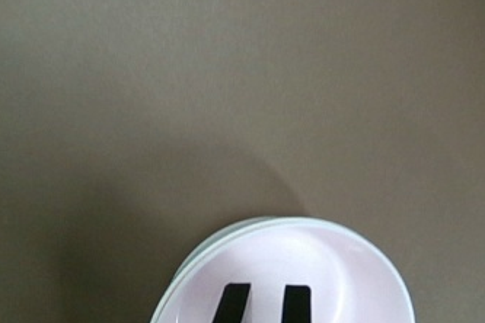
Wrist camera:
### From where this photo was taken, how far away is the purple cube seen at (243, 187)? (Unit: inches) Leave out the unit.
Not in this picture.

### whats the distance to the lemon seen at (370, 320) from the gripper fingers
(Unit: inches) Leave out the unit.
Lemon not found.

